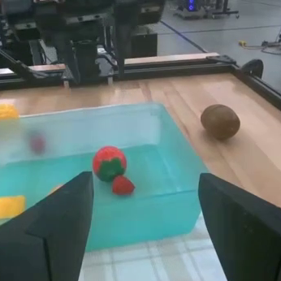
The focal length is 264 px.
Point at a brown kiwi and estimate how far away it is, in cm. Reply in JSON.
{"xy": [220, 120], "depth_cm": 40.0}
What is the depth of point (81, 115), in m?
0.377
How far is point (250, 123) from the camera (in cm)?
45.8
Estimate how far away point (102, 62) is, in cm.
67.8
